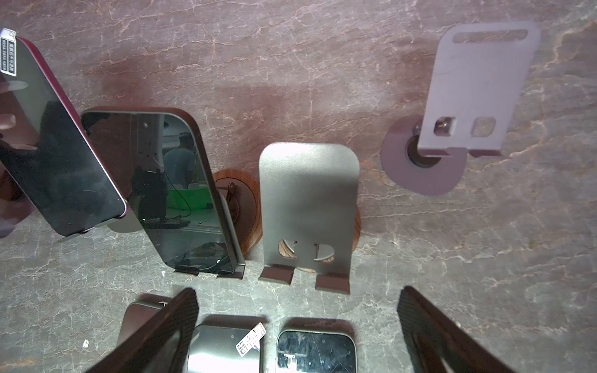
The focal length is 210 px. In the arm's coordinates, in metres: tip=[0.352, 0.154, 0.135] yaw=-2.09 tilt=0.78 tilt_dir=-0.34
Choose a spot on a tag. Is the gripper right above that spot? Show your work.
Tag: at (249, 342)
Where the gripper would land: (314, 272)
Offset right in the picture ≈ -0.060 m
Offset up in the picture ≈ -0.056 m
Picture right, in the arm's axes = (cos(yaw), sin(yaw)) = (cos(-2.09), sin(-2.09)) = (-0.496, -0.868)
Picture up, in the arm's axes = (-sin(yaw), cos(yaw)) = (0.868, -0.496)
Move = offset right * picture right + offset up * picture up = -0.060 * (-0.496, -0.868) + (-0.056) * (0.868, -0.496) = (-0.019, 0.080) m
Target = tip + move = (0.352, 0.154) + (-0.019, 0.080) = (0.333, 0.234) m
Distance to move = sqrt((-0.019)^2 + 0.080^2) = 0.082 m
Lined up (within 0.02 m)? 0.082 >= 0.02, so no
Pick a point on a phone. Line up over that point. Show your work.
Phone: at (48, 158)
Where the gripper would land: (314, 272)
Offset right in the picture ≈ -0.213 m
Offset up in the picture ≈ 0.090 m
Picture right, in the arm's axes = (cos(yaw), sin(yaw)) = (cos(-2.09), sin(-2.09)) = (-0.496, -0.868)
Picture up, in the arm's axes = (-sin(yaw), cos(yaw)) = (0.868, -0.496)
Move = offset right * picture right + offset up * picture up = -0.213 * (-0.496, -0.868) + 0.090 * (0.868, -0.496) = (0.184, 0.140) m
Target = tip + move = (0.352, 0.154) + (0.184, 0.140) = (0.536, 0.294) m
Distance to move = sqrt(0.184^2 + 0.140^2) = 0.231 m
Lined up before the move (within 0.02 m)? 0.231 >= 0.02, so no
